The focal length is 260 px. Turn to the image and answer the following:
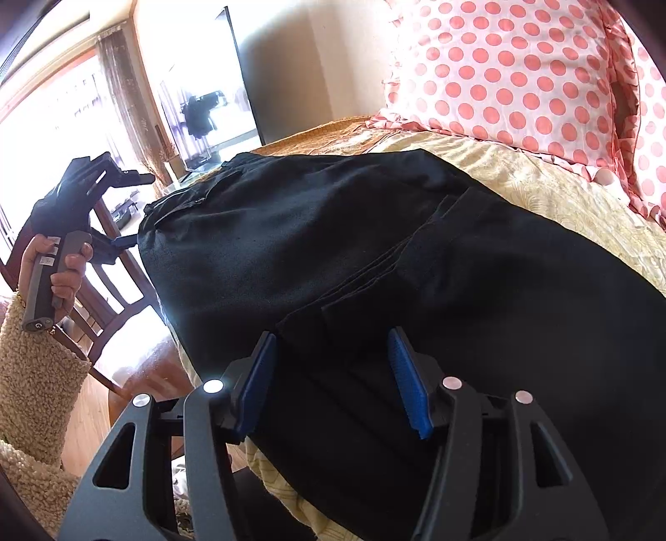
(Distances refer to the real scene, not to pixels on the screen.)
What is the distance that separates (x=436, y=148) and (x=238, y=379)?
35.7 cm

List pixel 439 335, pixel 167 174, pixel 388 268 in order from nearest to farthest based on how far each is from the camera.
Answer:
pixel 439 335 < pixel 388 268 < pixel 167 174

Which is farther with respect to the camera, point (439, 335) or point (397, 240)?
point (397, 240)

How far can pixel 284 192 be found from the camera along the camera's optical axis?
251mm

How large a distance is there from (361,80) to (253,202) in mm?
557

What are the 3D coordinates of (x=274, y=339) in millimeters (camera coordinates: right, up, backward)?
(-27, -32, -114)

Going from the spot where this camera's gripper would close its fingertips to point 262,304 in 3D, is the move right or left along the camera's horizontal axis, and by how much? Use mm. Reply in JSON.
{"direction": "left", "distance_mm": 42}

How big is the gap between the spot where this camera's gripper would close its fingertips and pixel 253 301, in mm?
54

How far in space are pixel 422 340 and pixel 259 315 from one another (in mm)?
87

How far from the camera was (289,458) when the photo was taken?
0.083 metres

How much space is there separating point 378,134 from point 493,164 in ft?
0.705

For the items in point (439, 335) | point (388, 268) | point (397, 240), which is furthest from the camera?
point (397, 240)

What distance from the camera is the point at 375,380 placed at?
108 mm

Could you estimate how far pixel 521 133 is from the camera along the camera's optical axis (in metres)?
0.270

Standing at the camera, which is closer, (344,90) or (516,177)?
(516,177)

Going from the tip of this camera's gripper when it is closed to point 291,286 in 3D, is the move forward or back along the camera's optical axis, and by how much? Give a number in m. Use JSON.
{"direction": "forward", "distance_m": 0.023}

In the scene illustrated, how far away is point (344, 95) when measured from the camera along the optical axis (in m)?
0.618

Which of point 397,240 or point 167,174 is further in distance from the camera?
point 167,174

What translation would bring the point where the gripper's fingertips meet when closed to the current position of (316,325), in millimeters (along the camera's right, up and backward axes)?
(-9, 9, 5)

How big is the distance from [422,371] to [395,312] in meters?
0.048

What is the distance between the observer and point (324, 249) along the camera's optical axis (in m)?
0.170

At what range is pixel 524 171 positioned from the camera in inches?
9.52

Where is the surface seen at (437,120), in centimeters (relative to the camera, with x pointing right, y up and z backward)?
(18.4, 26.5, -36.9)

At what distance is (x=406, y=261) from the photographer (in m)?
0.140

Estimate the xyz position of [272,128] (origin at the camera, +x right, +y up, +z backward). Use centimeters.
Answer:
(-22.4, 52.0, -82.0)

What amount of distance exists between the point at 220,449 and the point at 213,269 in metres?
0.149

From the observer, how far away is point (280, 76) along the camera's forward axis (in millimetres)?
687
